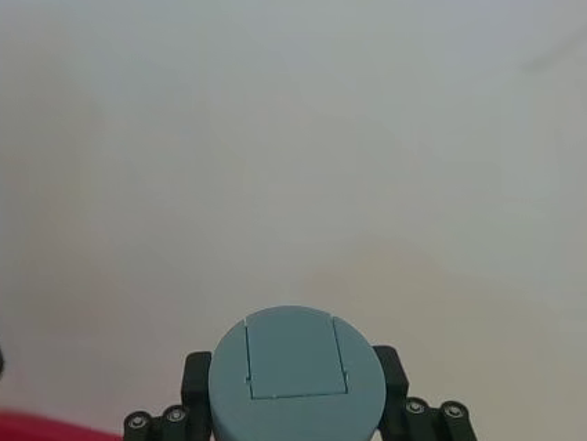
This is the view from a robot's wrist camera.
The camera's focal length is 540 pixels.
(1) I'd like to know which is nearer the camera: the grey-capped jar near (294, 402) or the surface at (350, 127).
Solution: grey-capped jar near (294, 402)
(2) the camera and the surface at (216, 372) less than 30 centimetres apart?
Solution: Yes.
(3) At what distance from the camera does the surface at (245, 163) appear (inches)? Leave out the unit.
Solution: 11.4
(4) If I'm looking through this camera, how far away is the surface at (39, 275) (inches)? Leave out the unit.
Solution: 13.6
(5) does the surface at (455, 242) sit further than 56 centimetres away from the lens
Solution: No.
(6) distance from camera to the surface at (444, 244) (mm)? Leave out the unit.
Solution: 285
